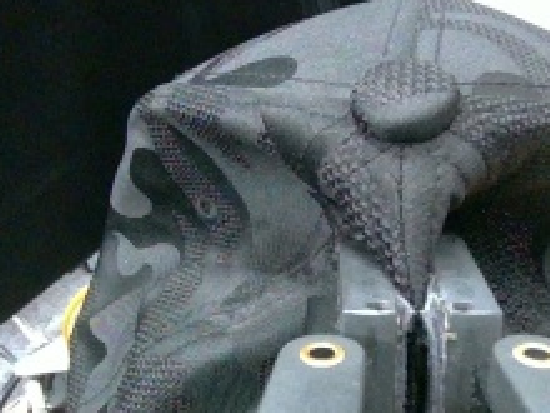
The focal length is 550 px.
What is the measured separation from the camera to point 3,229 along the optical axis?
144.7 centimetres

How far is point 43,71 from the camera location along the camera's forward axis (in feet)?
4.539

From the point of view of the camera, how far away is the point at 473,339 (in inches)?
2.91

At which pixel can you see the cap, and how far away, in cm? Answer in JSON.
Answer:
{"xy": [408, 219], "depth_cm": 8.5}

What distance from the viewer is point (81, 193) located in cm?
155.3

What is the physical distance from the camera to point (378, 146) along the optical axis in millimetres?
89

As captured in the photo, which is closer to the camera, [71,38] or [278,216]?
[278,216]

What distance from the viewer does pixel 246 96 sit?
0.339 ft

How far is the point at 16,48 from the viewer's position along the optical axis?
52.34 inches

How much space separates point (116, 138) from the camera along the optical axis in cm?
156.6

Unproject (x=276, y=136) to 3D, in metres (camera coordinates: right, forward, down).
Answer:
(0.001, 0.096, -0.012)

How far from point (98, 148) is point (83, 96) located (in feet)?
0.486

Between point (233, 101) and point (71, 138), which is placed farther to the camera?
point (71, 138)

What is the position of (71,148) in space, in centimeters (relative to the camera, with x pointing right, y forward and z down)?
(-51.8, 149.3, -14.6)

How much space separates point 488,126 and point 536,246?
0.029m

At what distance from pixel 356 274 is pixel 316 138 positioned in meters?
0.024

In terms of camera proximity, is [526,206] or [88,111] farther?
[88,111]
